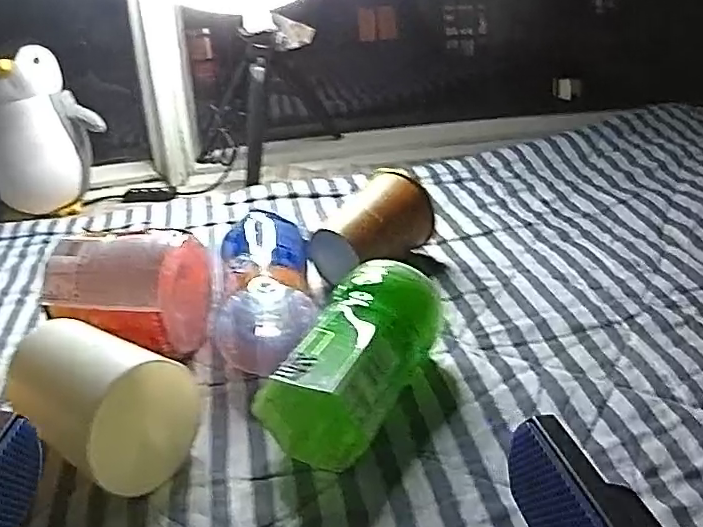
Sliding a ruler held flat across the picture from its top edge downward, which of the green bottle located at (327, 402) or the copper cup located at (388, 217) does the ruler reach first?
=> The copper cup.
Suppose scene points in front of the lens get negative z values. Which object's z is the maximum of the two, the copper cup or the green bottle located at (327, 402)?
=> The green bottle.
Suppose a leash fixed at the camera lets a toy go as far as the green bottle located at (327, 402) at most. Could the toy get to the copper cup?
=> No.
